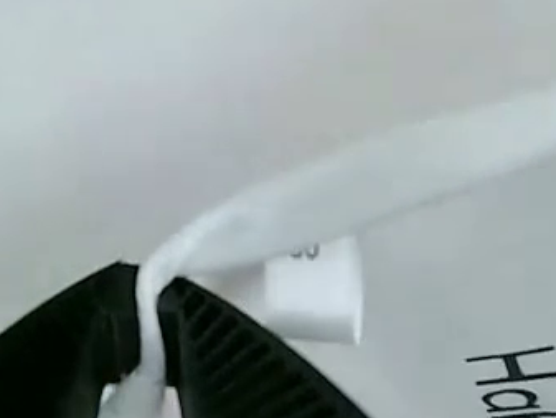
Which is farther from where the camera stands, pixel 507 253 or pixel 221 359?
pixel 507 253

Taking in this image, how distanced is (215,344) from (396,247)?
0.180m

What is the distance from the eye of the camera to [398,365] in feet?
0.905

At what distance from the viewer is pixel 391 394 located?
0.900 ft

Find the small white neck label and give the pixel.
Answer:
(312,288)

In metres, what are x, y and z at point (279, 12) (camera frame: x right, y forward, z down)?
(0.001, 0.311, -0.082)

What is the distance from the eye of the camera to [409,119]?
0.962ft

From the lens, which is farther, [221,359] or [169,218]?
[169,218]

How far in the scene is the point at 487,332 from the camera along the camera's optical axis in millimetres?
274

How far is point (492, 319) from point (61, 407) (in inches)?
8.12

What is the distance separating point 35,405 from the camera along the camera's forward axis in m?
0.094

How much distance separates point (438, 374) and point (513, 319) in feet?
0.105

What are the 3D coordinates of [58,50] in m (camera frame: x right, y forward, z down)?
(-0.099, 0.326, -0.072)

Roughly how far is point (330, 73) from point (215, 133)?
52 millimetres

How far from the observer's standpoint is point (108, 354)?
0.117 m

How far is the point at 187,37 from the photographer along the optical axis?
1.038 ft

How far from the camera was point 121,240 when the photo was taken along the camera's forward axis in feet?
0.992
